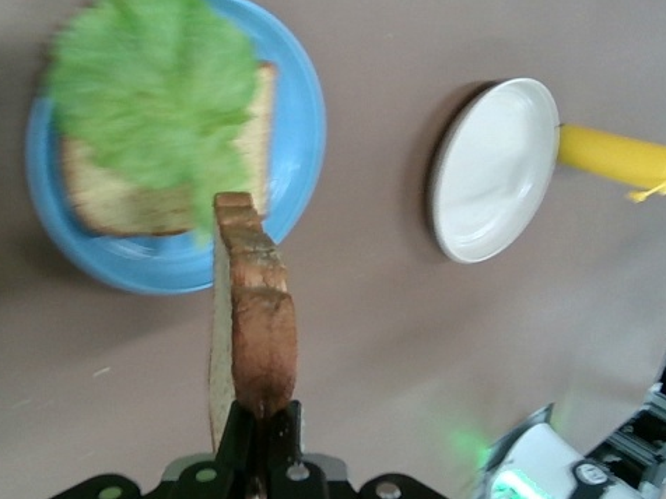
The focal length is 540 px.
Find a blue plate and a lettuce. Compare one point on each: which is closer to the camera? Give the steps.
Blue plate: pixel (158, 266), depth ~ 37.7 cm
Lettuce: pixel (151, 74), depth ~ 30.7 cm
Comparison: 30.7 < 37.7
Closer: lettuce
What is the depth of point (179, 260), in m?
0.387
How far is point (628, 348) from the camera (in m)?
1.117
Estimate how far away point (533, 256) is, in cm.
72.2
